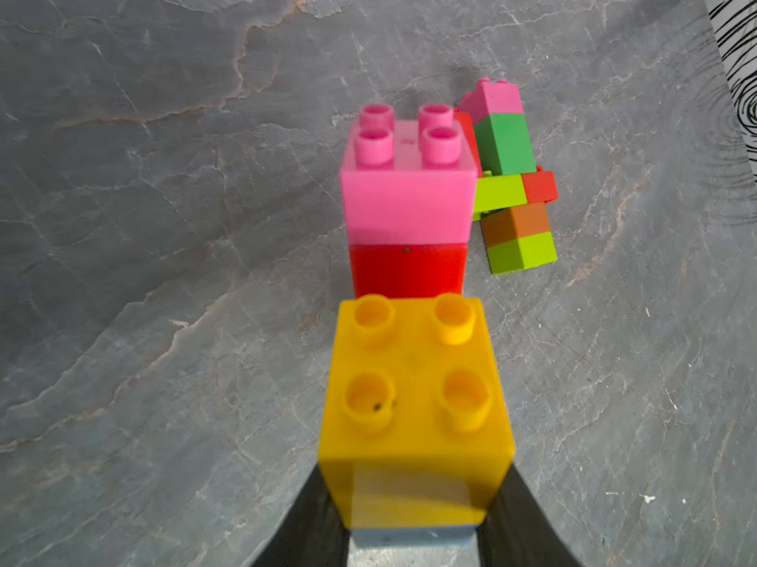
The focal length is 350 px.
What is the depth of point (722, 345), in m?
0.39
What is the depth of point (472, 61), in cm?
26.4
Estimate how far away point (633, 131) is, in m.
0.36
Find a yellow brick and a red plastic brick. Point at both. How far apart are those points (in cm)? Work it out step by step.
Yellow brick: pixel (416, 442), depth: about 5.9 cm
Red plastic brick: pixel (399, 271), depth: about 9.6 cm
Difference across the image: about 2.7 cm
Depth difference = 9.6 - 5.9 = 3.7 cm
Total distance = sqrt(difference across the image^2 + depth difference^2) = sqrt(2.7^2 + 3.7^2) = 4.6 cm
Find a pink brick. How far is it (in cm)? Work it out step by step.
Position in the image: (409, 197)
Opposite edges: (341, 182), (476, 181)
Span in the image = sqrt((476 - 341)^2 + (182 - 181)^2) = 135 px
Real span: about 3.1 cm
Depth = focal length * real span / span in the image = 350 * 3.1 / 135 = 8.0 cm
